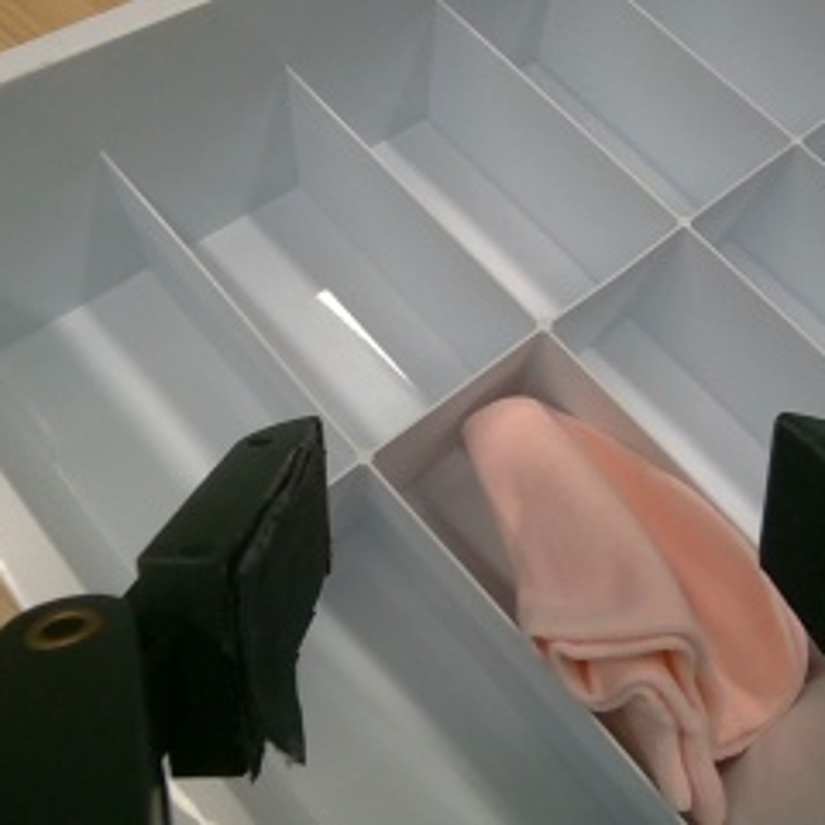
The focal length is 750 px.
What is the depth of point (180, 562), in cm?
6.4
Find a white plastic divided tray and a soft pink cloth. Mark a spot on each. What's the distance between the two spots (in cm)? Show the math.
White plastic divided tray: at (465, 128), depth ~ 27.1 cm
Soft pink cloth: at (658, 620), depth ~ 14.8 cm
Difference in the image plane ~ 15.0 cm
Depth difference = 27.1 - 14.8 = 12.3 cm
Straight-line distance = sqrt(difference in the image plane**2 + depth difference**2) = sqrt(15.0**2 + 12.3**2) = 19.4 cm
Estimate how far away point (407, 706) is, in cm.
19.9
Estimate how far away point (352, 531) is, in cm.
21.1
